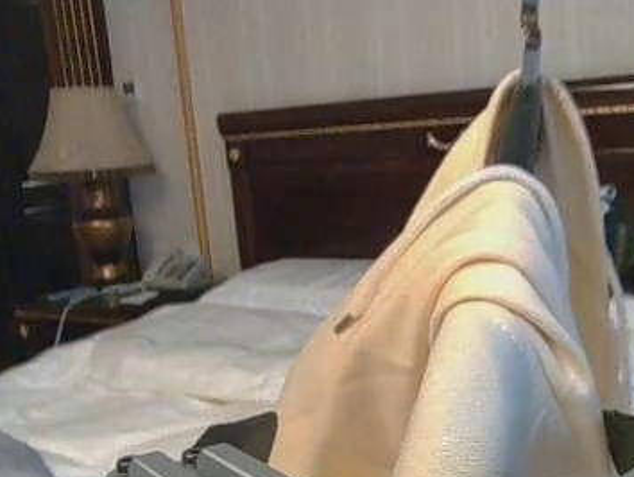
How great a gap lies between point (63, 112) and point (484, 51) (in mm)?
1502

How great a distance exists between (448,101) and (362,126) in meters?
0.310

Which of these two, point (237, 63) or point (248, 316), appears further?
point (237, 63)

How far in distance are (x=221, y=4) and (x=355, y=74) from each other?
602 mm

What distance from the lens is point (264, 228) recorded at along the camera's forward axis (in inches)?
102.51

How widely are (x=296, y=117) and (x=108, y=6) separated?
3.284 ft

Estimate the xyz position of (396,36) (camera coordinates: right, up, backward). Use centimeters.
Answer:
(25.7, 64.0, -225.4)

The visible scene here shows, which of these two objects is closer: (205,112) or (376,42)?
(376,42)

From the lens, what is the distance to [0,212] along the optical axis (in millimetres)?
3685

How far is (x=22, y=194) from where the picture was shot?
3.739 meters

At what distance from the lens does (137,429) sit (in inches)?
50.94

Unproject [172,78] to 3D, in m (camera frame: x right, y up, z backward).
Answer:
(-0.537, 0.604, -2.777)

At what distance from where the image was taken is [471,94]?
209.7 centimetres

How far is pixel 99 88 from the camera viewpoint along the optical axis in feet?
8.761

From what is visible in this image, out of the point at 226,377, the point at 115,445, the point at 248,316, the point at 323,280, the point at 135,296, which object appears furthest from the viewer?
the point at 135,296

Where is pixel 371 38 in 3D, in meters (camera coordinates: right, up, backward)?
(0.181, 0.645, -2.303)

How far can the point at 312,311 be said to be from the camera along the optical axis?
2029 mm

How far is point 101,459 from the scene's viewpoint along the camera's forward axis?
1.200m

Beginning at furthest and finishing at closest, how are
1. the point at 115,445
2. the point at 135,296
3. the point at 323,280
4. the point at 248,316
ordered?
the point at 135,296 → the point at 323,280 → the point at 248,316 → the point at 115,445

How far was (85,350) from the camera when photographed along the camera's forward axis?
177.6cm

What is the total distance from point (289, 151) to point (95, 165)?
68.5 cm

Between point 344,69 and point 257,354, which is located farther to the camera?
point 344,69

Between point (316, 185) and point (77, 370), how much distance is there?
105.1 centimetres
